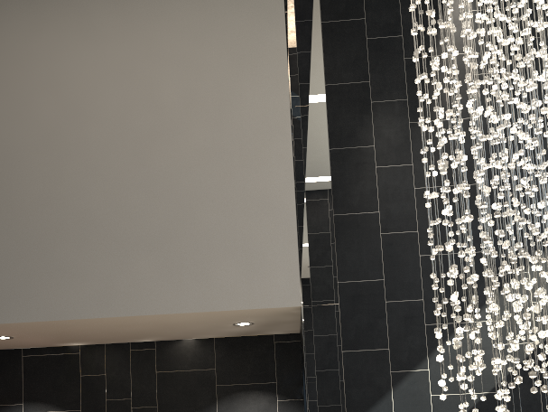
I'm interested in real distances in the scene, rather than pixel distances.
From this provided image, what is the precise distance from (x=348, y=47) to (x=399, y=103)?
646mm

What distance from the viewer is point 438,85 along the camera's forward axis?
18.0 feet

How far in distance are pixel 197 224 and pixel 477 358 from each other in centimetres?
271

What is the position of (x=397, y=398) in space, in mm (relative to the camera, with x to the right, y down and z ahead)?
(968, 1487, 5952)

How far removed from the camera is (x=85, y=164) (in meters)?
6.64

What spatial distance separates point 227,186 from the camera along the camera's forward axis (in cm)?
654

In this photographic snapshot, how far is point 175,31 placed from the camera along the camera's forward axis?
7.00 meters

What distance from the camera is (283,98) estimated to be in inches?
267

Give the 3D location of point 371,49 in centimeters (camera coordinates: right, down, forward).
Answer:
(80, -126, 688)

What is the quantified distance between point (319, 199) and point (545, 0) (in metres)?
2.49

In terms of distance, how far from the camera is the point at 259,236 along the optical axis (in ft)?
21.0

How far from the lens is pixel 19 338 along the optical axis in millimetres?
6911

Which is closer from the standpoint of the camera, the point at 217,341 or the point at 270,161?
the point at 270,161

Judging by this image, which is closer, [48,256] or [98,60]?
[48,256]

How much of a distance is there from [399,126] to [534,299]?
1762 millimetres

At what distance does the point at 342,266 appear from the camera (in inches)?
248

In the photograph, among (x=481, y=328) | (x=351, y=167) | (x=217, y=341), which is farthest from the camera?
(x=217, y=341)

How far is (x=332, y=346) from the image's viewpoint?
6.09 m

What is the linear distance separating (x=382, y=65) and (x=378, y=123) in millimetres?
502

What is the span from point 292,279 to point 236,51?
6.62 feet

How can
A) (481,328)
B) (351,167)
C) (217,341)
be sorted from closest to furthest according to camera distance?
(481,328)
(351,167)
(217,341)

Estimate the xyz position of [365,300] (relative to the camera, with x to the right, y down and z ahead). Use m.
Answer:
(0.73, 0.75, 6.21)

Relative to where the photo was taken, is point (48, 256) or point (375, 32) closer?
point (48, 256)
